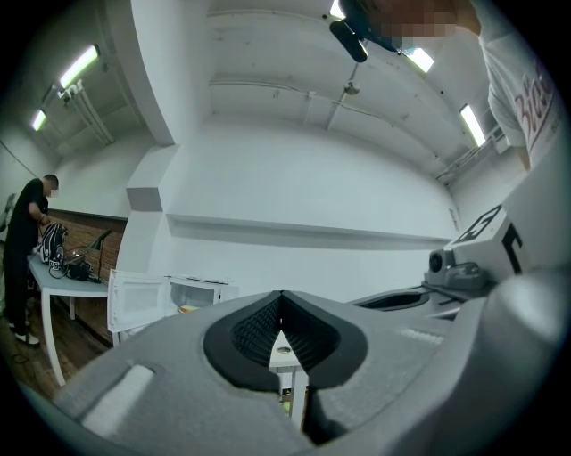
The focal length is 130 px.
As for the microwave near (201, 293) and the spot at (395, 280), the farther away is the spot at (395, 280).
Measured from the camera, the spot at (248, 175) is 117.8 cm away.
The spot at (351, 185) sits 135.8 cm from the camera.
The distance between the lens and the spot at (318, 214) is 114.7 cm.
